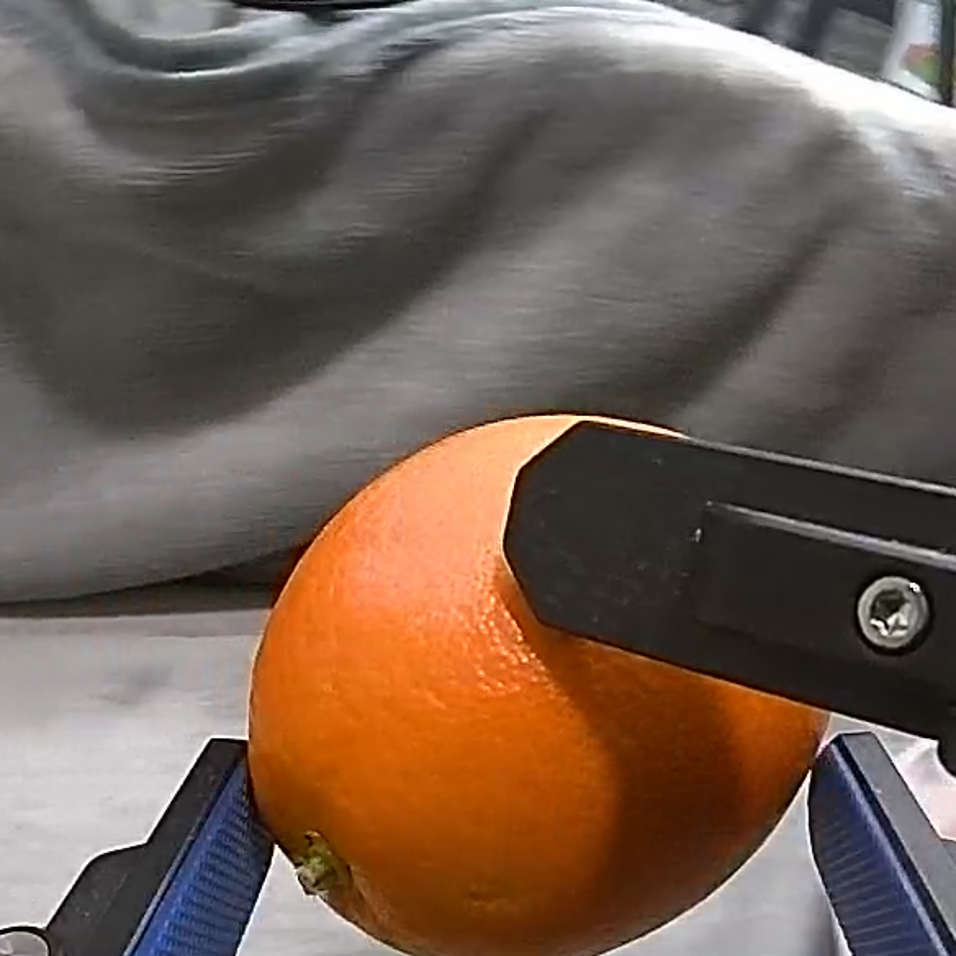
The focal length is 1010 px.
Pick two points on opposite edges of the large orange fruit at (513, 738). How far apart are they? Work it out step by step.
Actual size: about 5.8 cm
Opposite edges: (331, 520), (665, 921)
Size in the image = sqrt((665 - 331)^2 + (921 - 520)^2) = 522 px
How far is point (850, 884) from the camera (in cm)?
10.1
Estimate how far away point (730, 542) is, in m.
0.078
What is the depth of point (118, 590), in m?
0.297
